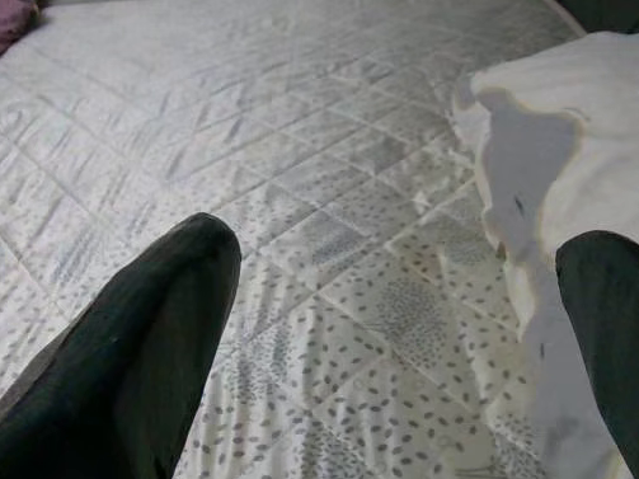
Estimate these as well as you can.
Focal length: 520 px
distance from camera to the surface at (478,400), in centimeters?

Close to 43.9 cm.

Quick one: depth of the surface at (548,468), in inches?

About 14.6 in from the camera.

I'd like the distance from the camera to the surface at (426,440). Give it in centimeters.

Roughly 41.6 cm.

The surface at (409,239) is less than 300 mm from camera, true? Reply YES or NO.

NO.

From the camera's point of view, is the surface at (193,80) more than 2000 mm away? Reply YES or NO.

NO.

